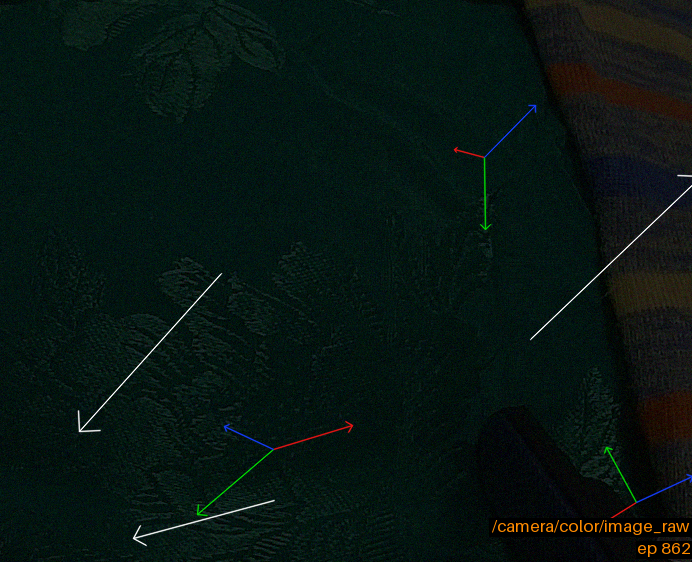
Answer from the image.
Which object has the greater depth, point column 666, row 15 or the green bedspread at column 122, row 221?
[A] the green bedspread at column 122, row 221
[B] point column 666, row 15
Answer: B
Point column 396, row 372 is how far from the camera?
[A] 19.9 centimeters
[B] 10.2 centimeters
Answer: B
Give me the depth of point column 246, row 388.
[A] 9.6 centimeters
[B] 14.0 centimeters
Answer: A
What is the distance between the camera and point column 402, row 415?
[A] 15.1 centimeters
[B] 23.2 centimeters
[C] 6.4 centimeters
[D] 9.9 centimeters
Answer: D
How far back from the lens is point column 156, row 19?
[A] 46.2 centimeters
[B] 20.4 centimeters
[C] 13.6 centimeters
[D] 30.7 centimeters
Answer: C
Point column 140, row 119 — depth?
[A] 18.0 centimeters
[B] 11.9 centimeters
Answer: B
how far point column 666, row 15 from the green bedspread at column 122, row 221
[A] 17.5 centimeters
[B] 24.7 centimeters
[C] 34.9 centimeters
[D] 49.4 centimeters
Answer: A
